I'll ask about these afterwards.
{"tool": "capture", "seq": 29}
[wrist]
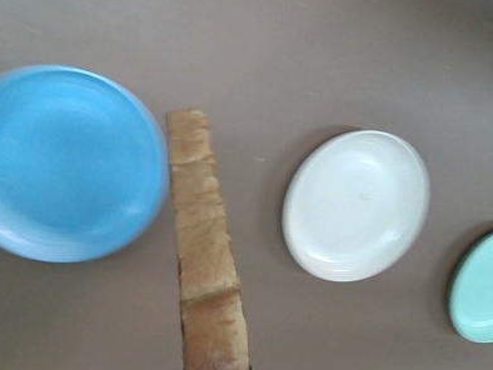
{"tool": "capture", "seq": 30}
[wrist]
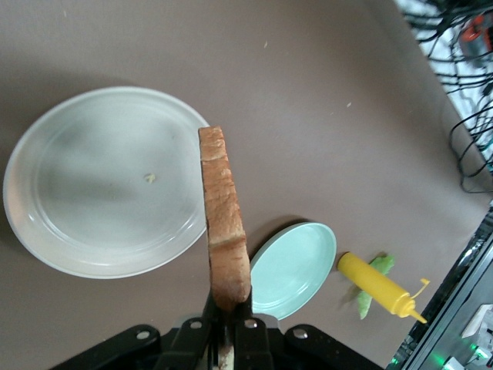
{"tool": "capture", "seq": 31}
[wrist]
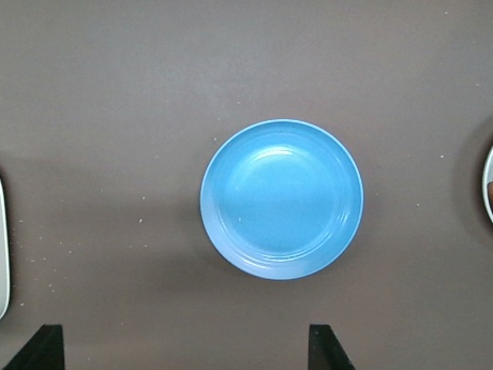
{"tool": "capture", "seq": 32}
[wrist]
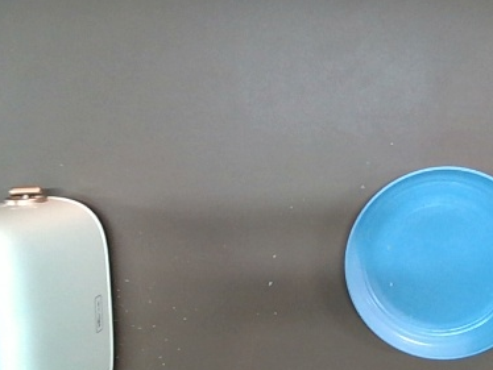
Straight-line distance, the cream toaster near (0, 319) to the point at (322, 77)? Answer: Straight line: 14.1 in.
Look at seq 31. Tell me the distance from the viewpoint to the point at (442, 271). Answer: 22.1 in or so.
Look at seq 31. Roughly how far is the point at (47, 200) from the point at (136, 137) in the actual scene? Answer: Approximately 5.6 in.
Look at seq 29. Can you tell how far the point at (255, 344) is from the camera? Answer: The depth is 25.3 in.
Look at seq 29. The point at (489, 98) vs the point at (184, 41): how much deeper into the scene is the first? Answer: Close to 5.7 in.
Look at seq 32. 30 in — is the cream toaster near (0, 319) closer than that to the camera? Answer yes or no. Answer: yes
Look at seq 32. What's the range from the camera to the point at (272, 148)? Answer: About 21.0 in from the camera.
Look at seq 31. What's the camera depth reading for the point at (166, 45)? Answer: Close to 19.8 in.
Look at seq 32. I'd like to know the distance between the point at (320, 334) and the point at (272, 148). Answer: Looks like 8.2 in.
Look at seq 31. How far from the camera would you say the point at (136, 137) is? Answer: The point at (136, 137) sits about 20.3 in away.
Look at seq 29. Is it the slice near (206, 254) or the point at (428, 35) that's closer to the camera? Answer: That's the slice near (206, 254).
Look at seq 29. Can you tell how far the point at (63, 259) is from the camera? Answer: 20.0 in.
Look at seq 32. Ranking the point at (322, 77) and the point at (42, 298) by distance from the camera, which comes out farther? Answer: Probably the point at (322, 77).
